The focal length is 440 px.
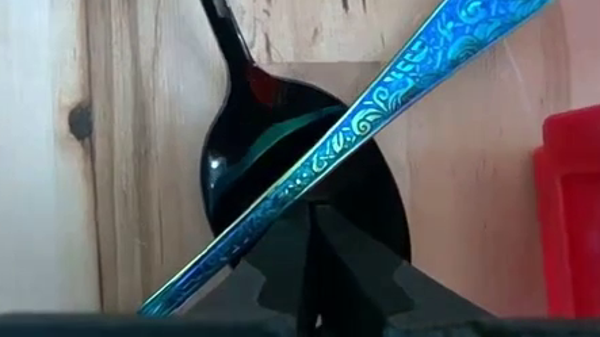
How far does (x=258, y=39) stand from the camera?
0.105m

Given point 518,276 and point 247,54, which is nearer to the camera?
point 247,54

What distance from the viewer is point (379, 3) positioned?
0.368 ft

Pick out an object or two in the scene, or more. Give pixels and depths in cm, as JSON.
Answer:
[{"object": "iridescent blue handle", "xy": [408, 57], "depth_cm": 10.6}, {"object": "dark spoon", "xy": [262, 141], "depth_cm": 10.3}]

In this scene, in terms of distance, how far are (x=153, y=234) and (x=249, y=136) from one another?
1.23 inches

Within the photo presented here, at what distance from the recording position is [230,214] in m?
0.102

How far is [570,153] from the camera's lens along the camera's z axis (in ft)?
0.342

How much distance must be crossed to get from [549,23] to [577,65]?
14 millimetres

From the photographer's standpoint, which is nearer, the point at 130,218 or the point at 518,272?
the point at 130,218

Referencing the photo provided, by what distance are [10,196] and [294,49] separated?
0.072 meters

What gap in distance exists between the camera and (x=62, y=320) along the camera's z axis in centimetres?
3.5

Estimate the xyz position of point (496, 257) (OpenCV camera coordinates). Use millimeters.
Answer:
(52, 24, 122)

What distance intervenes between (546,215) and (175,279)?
95 mm

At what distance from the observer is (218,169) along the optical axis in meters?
0.101

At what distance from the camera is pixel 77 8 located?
3.65 inches

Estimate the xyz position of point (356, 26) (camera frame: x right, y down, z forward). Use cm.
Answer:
(1.4, -3.6, 11.1)

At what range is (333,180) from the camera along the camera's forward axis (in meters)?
0.106

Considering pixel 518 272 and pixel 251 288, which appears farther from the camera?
pixel 518 272
